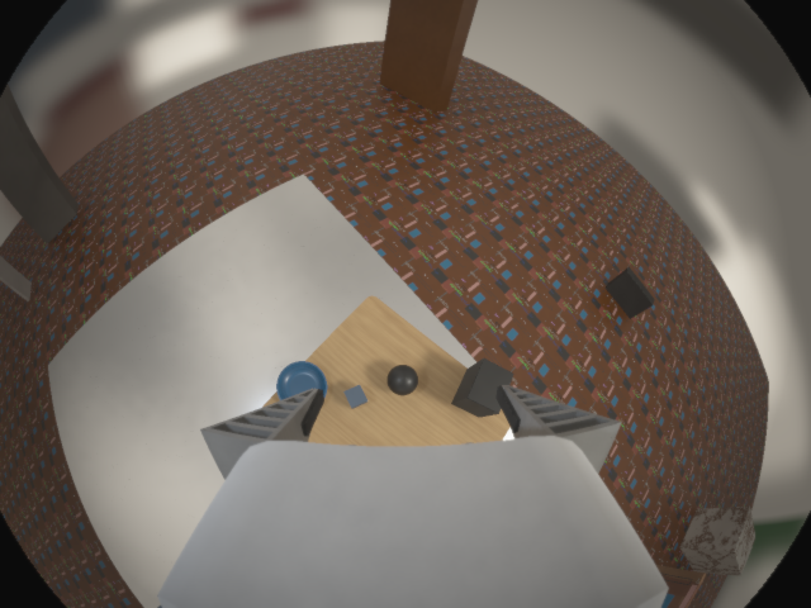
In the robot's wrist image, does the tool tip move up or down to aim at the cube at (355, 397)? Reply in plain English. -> Down, in its own frame.
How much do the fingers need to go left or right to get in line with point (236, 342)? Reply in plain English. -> Roughly 30.5 cm left for point (236, 342).
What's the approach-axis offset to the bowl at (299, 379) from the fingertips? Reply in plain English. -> Looks like 25.7 cm.
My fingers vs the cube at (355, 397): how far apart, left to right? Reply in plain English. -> From here, 8.0 cm left.
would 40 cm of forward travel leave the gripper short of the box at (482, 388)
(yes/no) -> no
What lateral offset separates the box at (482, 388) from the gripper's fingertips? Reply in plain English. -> Approximately 10.8 cm right.
